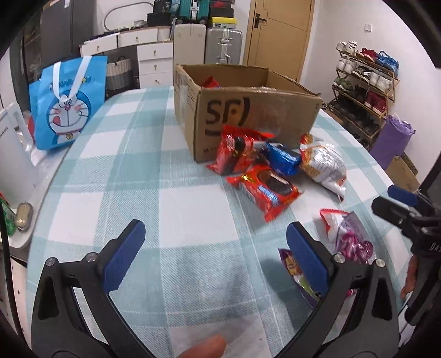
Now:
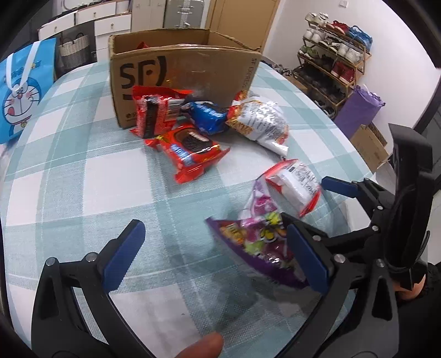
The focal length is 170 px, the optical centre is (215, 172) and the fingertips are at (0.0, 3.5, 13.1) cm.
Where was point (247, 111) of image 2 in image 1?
[316, 156]
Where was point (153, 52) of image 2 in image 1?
[240, 93]
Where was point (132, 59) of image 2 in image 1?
[221, 96]
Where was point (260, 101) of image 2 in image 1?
[324, 145]
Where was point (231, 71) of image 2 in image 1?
[299, 115]
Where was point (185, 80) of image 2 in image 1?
[263, 122]
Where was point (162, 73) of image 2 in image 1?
[245, 114]
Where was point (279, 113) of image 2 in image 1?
[339, 157]
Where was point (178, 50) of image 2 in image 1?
[262, 93]
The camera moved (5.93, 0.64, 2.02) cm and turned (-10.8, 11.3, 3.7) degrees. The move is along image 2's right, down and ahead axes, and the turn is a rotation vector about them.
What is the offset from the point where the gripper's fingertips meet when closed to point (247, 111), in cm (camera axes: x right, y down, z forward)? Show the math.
Match in image 1: (316, 156)
Lens distortion: too large to triangulate
Estimated depth ≈ 21.6 cm
Right of the camera ≈ 4.2 cm
Down from the camera ≈ -8.2 cm
Offset = (right, down, depth) − fingertips = (4.2, -8.2, 21.6) − (0.0, 3.5, 13.1) = (4.2, -11.7, 8.5) cm
Would the fingertips close on that exact spot? no
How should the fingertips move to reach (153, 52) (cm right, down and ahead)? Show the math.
Match in image 1: (240, 93)
Lens distortion: too large to triangulate
Estimated depth ≈ 15.4 cm
Right of the camera ≈ -7.4 cm
Down from the camera ≈ -14.2 cm
Offset = (right, down, depth) − fingertips = (-7.4, -14.2, 15.4) − (0.0, 3.5, 13.1) = (-7.4, -17.7, 2.3) cm
Would the fingertips close on that exact spot? no
